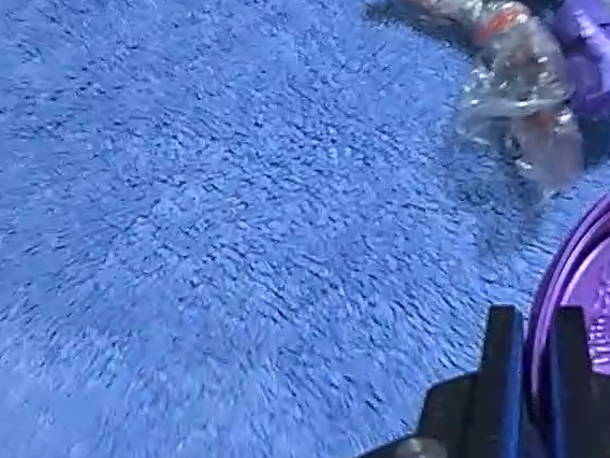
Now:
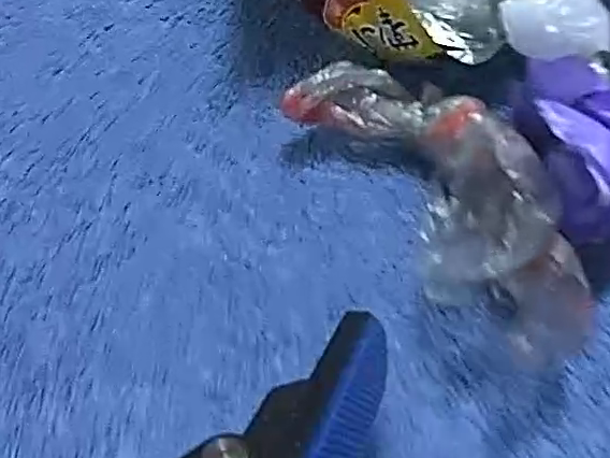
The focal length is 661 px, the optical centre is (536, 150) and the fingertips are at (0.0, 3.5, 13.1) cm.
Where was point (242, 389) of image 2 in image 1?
[300, 164]
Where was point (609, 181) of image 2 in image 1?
out of view
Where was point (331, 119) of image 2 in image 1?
out of view
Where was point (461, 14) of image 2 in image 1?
out of view
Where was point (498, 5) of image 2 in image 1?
out of view
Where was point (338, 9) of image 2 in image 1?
out of view
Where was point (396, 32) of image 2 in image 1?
out of view
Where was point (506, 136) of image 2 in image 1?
[542, 35]
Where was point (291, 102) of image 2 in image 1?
out of view
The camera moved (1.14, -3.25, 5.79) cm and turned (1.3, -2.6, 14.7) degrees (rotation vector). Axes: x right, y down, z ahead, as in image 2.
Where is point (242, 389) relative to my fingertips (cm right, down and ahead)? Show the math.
Match in image 1: (300, 164)
Lens distortion: too large to triangulate
Depth ≈ 14.2 cm
Right of the camera ≈ -7.2 cm
Down from the camera ≈ 5.8 cm
Offset = (right, down, depth) - fingertips = (-7.2, 5.8, 14.2) - (0.0, 3.5, 13.1) = (-7.2, 2.3, 1.1) cm
Between the fingers? no
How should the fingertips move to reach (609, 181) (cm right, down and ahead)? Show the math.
Match in image 1: out of view, so can't triangulate
Depth ≈ 15.6 cm
Right of the camera = (x - centre x) × depth / focal length = (609 - 536) × 15.6 / 661 = 1.7 cm
Down from the camera = (y - centre y) × depth / focal length = (181 - 150) × 15.6 / 661 = 0.7 cm
Offset = (right, down, depth) - fingertips = (1.7, 0.7, 15.6) - (0.0, 3.5, 13.1) = (1.7, -2.8, 2.5) cm
Between the fingers? no
